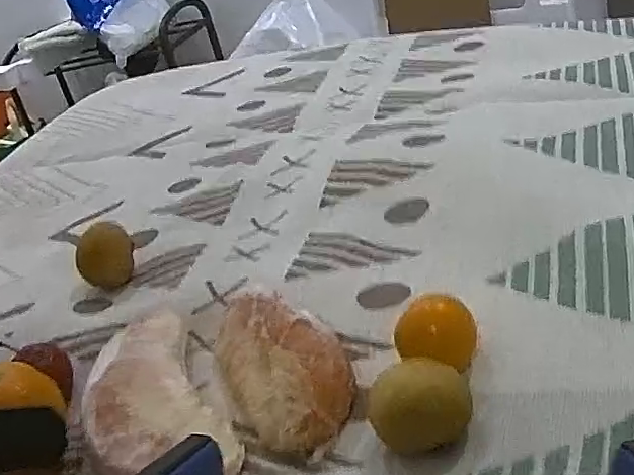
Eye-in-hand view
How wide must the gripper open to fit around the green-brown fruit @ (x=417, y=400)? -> 2.8 cm
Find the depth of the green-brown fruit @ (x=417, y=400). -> 19.5 cm
